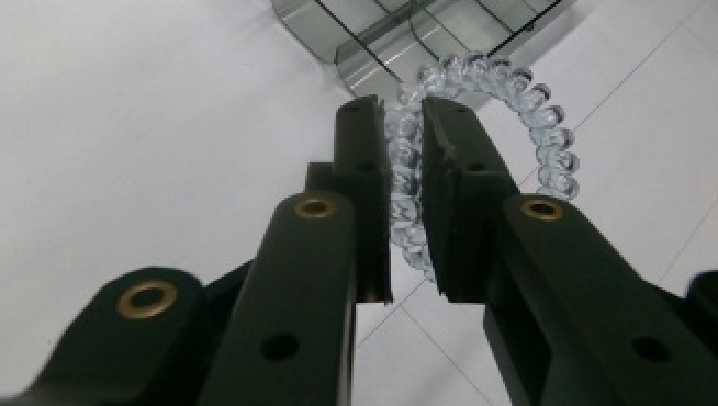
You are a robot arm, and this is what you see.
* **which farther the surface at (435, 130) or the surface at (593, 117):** the surface at (593, 117)
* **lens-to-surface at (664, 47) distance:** 13.1 inches
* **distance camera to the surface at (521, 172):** 10.9 inches
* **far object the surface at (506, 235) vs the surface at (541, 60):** the surface at (541, 60)
